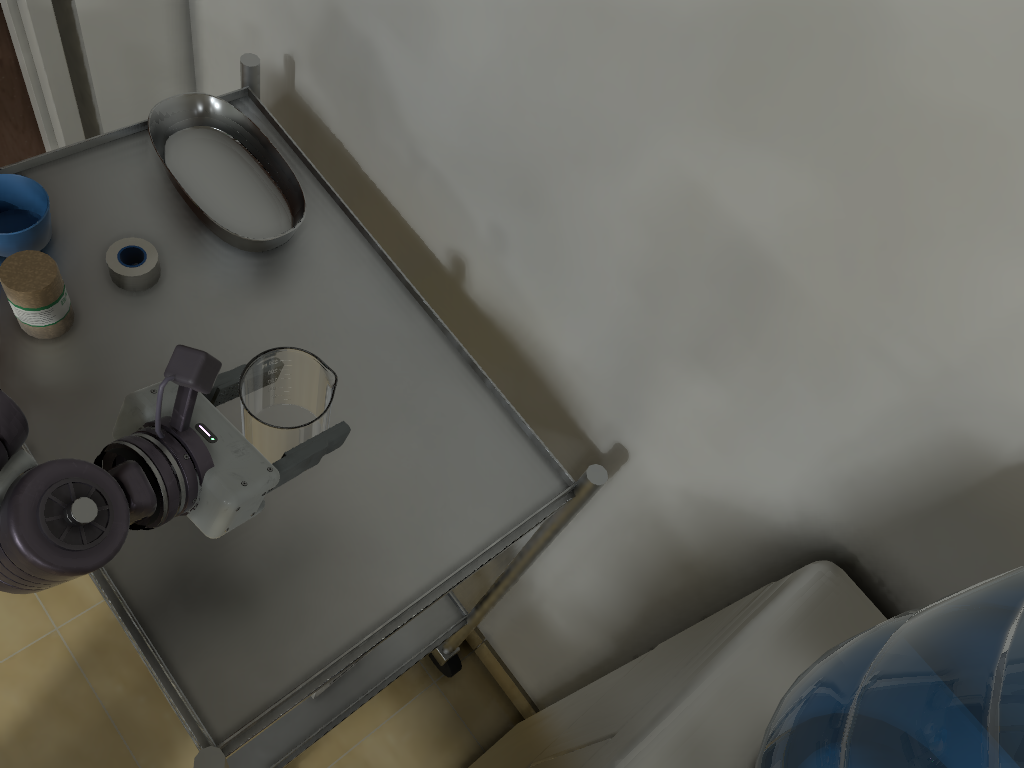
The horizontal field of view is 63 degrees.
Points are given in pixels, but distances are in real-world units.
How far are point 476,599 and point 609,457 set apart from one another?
624 mm

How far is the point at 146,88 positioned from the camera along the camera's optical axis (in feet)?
4.047

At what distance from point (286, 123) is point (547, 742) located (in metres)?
0.830

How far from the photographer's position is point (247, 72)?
94.4 centimetres

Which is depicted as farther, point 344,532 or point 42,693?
point 42,693

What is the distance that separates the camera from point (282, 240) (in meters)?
0.858

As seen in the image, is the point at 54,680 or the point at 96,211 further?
the point at 54,680

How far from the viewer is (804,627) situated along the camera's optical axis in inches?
25.20

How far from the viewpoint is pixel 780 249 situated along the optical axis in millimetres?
598

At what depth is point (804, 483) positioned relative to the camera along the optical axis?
69.2 centimetres

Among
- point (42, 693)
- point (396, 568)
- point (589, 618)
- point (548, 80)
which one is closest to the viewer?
point (548, 80)

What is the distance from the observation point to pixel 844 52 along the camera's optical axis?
49.5 centimetres

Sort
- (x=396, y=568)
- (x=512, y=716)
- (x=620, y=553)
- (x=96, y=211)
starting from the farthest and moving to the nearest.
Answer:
(x=512, y=716) → (x=620, y=553) → (x=96, y=211) → (x=396, y=568)

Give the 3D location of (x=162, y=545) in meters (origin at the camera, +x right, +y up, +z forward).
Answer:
(-0.293, -0.135, 0.707)

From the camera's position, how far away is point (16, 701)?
1330 millimetres

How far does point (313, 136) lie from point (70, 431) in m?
0.507

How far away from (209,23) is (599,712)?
1004 mm

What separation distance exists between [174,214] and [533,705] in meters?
1.009

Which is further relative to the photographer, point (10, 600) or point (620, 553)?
point (10, 600)

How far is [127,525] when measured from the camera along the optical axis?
0.509 meters

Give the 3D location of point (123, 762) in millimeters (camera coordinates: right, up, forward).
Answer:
(-611, -595, 1326)

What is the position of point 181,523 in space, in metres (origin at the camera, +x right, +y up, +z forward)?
(-0.282, -0.119, 0.719)

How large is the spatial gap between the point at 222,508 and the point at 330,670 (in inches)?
8.08
